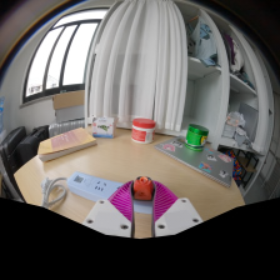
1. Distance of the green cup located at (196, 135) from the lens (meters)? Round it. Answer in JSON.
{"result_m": 0.37}
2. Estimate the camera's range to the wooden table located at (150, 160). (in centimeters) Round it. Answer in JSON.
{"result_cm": 34}
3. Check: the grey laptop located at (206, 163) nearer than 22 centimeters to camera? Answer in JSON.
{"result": false}
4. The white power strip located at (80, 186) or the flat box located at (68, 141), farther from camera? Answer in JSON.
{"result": "flat box"}
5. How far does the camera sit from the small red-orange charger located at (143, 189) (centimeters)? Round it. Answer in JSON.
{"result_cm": 12}
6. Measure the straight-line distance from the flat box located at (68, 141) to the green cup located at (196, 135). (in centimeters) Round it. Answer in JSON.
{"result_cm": 49}
